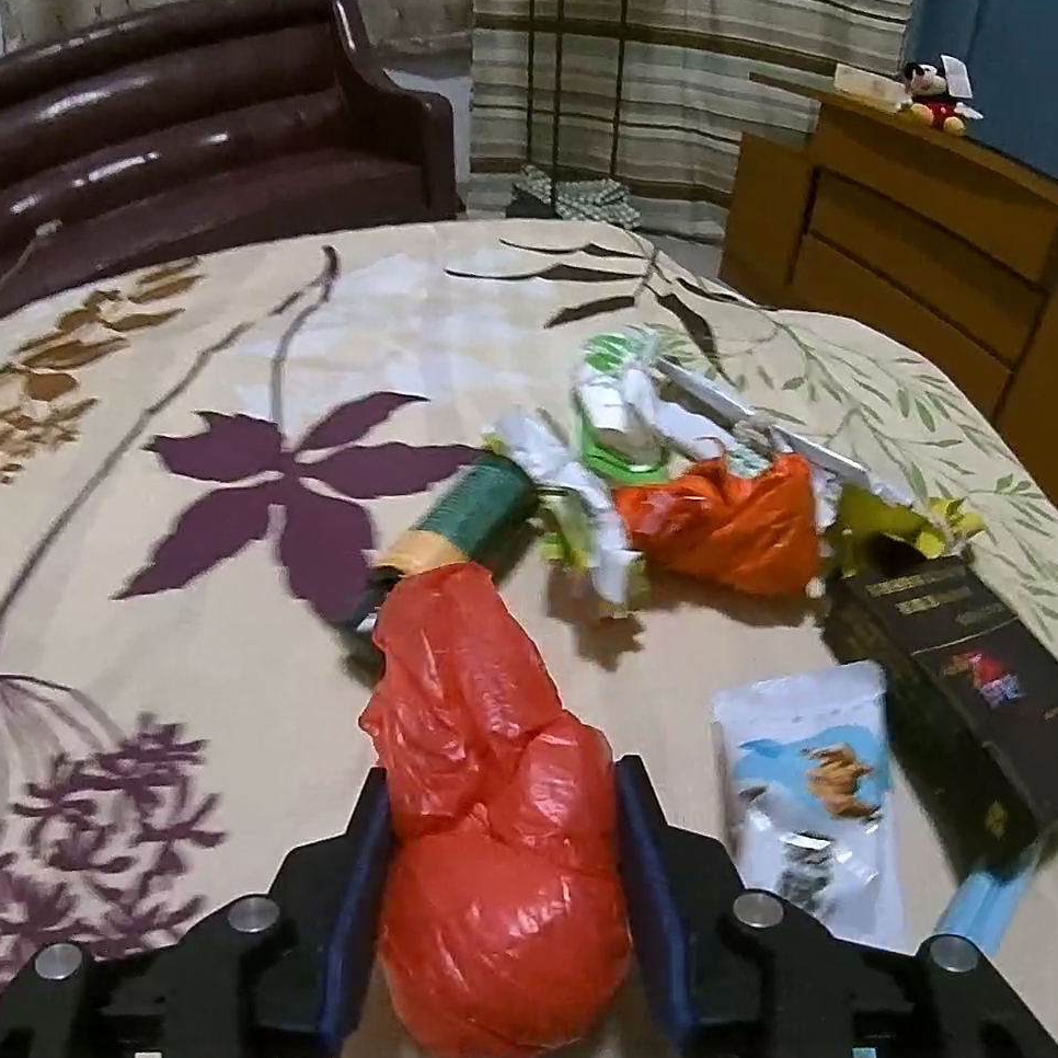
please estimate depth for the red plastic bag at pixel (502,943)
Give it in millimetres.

86mm

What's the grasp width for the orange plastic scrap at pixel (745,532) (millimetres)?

34mm

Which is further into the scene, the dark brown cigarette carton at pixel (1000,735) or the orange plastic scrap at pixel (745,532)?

The orange plastic scrap

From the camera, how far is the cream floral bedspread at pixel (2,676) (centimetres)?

16.2cm

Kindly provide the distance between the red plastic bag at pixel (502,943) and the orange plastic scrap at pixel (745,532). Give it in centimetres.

12.7cm

